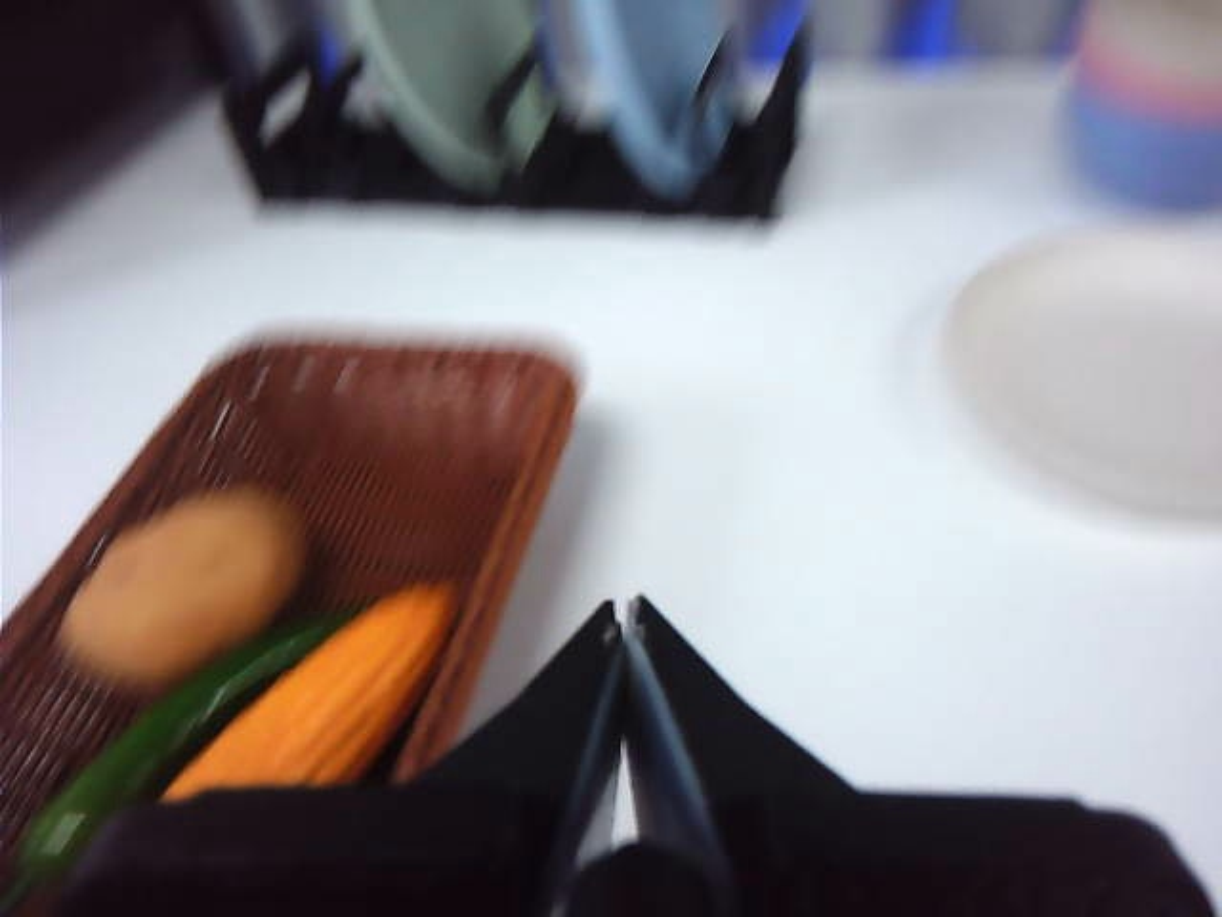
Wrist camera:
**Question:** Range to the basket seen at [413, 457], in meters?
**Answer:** 0.451 meters from the camera.

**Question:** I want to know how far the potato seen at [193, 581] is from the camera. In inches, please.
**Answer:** 13.1 inches, roughly.

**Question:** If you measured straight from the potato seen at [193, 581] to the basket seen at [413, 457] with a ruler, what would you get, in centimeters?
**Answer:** About 13.9 centimeters apart.

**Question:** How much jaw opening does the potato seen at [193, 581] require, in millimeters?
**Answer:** Just about 60 millimeters.

